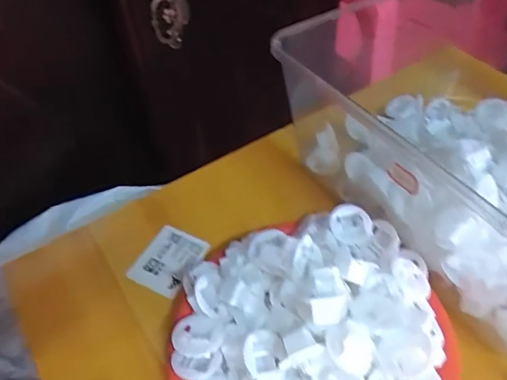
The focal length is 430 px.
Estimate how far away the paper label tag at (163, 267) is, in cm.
38.0
